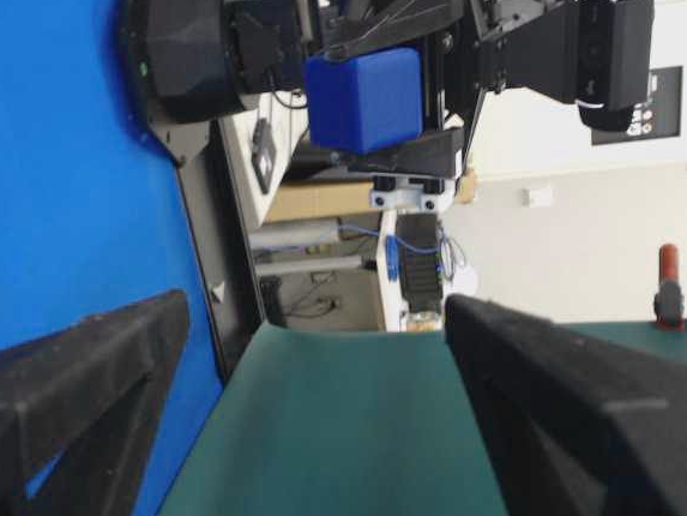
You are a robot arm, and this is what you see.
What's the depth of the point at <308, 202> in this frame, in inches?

~96.4 inches

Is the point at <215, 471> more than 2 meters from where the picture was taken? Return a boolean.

False

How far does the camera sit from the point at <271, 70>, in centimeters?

~73.0 centimeters

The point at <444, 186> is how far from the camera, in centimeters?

~42.5 centimeters

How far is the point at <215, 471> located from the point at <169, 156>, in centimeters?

~30.3 centimeters

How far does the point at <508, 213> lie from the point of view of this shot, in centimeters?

~294.9 centimeters

